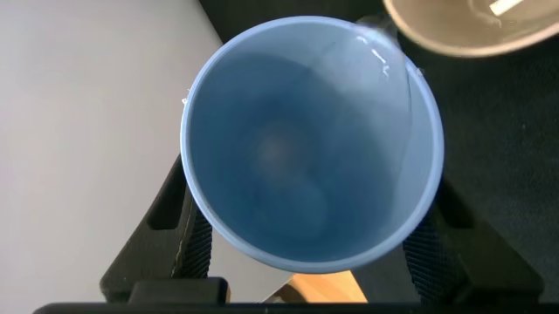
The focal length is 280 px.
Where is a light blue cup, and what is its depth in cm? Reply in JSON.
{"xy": [292, 160], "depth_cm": 13.1}
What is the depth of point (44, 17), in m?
0.310
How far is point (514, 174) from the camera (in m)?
0.191
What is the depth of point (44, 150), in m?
0.294
